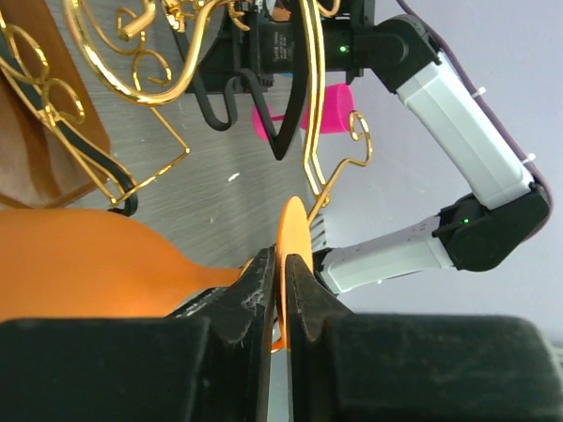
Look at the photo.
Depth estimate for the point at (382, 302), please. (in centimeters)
91.5 centimetres, roughly.
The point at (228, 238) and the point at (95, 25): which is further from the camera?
The point at (228, 238) is further.
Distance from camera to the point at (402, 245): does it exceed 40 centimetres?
yes
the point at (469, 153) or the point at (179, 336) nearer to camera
The point at (179, 336) sits closer.
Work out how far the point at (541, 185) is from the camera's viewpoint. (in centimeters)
I'd estimate 39.5 centimetres.
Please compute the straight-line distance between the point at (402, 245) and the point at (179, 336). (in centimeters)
Approximately 49.6 centimetres.
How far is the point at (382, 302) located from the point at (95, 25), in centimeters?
Best guess: 81.6 centimetres.
